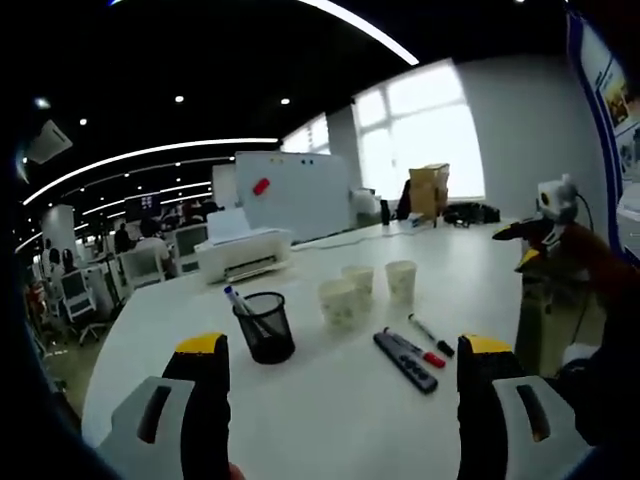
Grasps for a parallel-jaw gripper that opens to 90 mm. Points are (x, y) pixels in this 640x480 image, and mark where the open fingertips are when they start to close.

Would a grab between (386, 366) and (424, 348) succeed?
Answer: Yes

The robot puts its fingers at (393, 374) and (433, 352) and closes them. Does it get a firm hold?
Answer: Yes

